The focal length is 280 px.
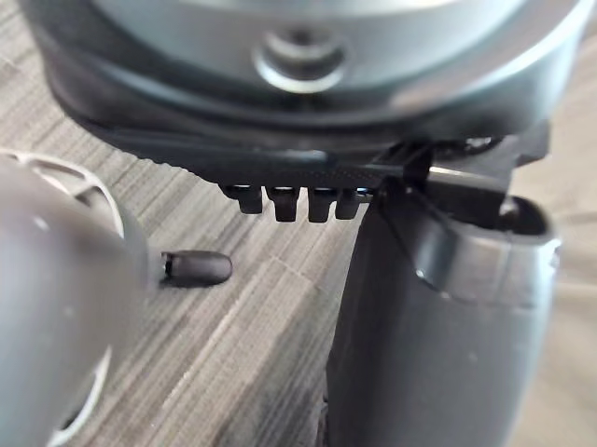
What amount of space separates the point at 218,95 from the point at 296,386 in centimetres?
60.7

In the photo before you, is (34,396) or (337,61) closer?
(337,61)

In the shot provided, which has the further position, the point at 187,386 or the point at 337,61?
the point at 187,386

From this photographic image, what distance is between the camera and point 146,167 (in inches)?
22.08

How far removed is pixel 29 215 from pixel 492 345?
192 mm

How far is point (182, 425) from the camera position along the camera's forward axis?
1.664 ft

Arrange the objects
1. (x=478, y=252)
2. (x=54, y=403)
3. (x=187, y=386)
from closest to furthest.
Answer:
(x=478, y=252) → (x=54, y=403) → (x=187, y=386)

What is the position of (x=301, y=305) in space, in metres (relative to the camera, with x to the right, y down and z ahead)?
(-0.019, 0.145, 0.595)

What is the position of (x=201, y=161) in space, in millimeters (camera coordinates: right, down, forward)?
(-26, -18, 66)

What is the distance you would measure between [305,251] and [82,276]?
486 mm

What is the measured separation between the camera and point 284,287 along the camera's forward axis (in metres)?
0.59

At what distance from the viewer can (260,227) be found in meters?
0.60

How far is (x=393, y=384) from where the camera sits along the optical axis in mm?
48

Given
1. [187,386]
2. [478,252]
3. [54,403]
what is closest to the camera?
[478,252]

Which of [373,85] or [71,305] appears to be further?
[71,305]

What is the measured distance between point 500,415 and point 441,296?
0.02 m

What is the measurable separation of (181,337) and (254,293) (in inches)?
6.13

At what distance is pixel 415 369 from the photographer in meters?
0.05

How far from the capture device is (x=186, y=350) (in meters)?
0.53

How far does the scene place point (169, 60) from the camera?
44 millimetres

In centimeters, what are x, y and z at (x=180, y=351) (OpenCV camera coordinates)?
(-24.6, 21.4, 52.6)

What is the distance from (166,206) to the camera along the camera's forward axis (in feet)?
1.82

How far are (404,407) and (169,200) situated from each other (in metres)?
0.60
